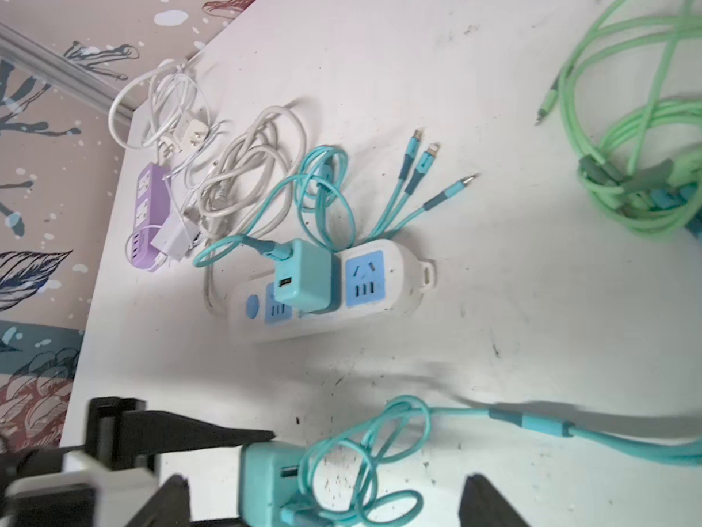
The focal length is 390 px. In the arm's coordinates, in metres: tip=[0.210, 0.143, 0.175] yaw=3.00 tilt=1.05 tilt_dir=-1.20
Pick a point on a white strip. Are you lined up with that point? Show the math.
White strip: at (380, 290)
Going straight down, the gripper lands at: (520, 462)
Gap right in the picture ≈ -0.063 m
Gap up in the picture ≈ 0.100 m
Picture right, in the arm's axes = (cos(yaw), sin(yaw)) = (cos(3.00), sin(3.00)) = (-0.990, 0.141)
Picture up, in the arm's axes = (-sin(yaw), cos(yaw)) = (-0.141, -0.990)
Move = gap right × picture right + gap up × picture up = -0.063 × (-0.990, 0.141) + 0.100 × (-0.141, -0.990) = (0.048, -0.108) m
New position = tip + move = (0.210, 0.143) + (0.048, -0.108) = (0.258, 0.035) m
Distance to move = √(0.048² + (-0.108)²) = 0.118 m
Lined up (within 0.02 m)? 0.118 ≥ 0.02, so no
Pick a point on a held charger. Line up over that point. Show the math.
Held charger: at (269, 485)
Going straight down, the gripper lands at: (520, 462)
Gap right in the picture ≈ -0.104 m
Gap up in the picture ≈ -0.009 m
Picture right, in the arm's axes = (cos(yaw), sin(yaw)) = (cos(3.00), sin(3.00)) = (-0.990, 0.141)
Picture up, in the arm's axes = (-sin(yaw), cos(yaw)) = (-0.141, -0.990)
Move = gap right × picture right + gap up × picture up = -0.104 × (-0.990, 0.141) + (-0.009) × (-0.141, -0.990) = (0.104, -0.006) m
New position = tip + move = (0.210, 0.143) + (0.104, -0.006) = (0.314, 0.137) m
Distance to move = √(0.104² + (-0.006)²) = 0.104 m
Already lined up (within 0.02 m)? 0.104 ≥ 0.02, so no
